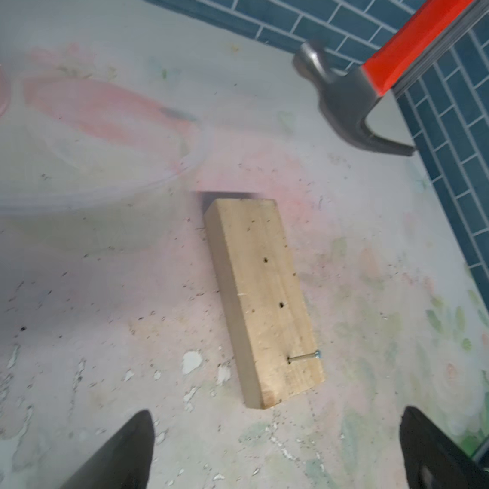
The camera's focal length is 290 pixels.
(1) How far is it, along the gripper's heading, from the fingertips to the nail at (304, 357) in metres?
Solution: 0.157
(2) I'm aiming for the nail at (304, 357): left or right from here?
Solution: right
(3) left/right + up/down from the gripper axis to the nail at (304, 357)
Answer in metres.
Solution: 0.029 right / 0.139 down
